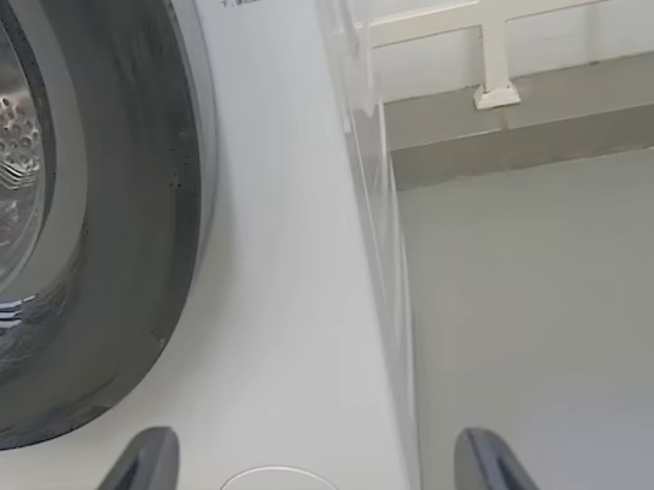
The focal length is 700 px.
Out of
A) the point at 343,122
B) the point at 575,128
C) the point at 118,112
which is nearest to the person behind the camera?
the point at 118,112

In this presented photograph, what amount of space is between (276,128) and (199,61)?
0.171 feet

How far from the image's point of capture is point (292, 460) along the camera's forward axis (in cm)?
51.6

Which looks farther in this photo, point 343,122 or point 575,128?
point 575,128

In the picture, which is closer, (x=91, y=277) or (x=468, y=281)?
(x=91, y=277)

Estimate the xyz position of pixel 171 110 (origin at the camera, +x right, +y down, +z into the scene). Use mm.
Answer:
(-72, -62, 333)

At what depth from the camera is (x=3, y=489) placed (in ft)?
1.81

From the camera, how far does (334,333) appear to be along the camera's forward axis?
17.79 inches

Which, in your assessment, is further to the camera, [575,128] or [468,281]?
[575,128]

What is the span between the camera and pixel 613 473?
60.2cm

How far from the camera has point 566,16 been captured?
127.8 centimetres

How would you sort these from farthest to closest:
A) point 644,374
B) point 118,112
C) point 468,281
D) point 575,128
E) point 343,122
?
point 575,128
point 468,281
point 644,374
point 343,122
point 118,112

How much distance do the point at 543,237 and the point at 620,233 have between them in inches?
3.75

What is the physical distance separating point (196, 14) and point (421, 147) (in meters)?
0.82

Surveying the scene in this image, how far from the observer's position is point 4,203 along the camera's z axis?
0.47 m

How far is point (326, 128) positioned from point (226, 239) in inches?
3.59

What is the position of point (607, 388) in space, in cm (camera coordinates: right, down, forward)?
(27.9, 14.3, 69.8)

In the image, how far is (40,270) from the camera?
0.43m

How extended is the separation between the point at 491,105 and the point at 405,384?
2.445ft

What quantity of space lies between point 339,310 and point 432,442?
300 millimetres

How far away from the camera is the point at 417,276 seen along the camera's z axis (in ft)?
3.14

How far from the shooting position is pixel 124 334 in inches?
15.99

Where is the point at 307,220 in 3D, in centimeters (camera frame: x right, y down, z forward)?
(-1.1, -1.3, 41.3)
